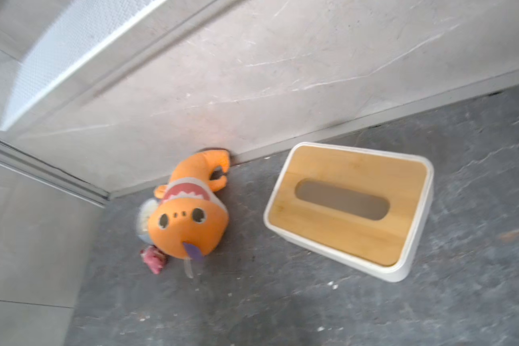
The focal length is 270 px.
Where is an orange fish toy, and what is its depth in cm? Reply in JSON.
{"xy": [189, 217], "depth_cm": 40.4}
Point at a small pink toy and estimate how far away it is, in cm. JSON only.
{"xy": [155, 259], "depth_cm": 50.2}
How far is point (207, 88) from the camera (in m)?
0.41
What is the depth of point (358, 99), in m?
0.39
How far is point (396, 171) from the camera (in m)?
0.30
